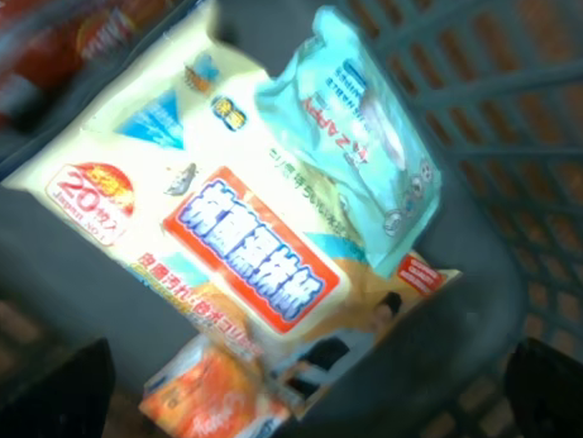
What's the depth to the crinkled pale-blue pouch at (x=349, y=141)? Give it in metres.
Depth: 0.208 m.
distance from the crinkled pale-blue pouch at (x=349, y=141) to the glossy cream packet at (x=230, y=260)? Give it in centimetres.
Around 8.5 cm, point to point.
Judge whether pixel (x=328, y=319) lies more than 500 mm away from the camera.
no
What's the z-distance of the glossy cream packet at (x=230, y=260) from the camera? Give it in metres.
Maybe 0.209 m.
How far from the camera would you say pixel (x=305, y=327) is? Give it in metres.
It's roughly 0.222 m from the lens.
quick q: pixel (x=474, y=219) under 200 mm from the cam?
no
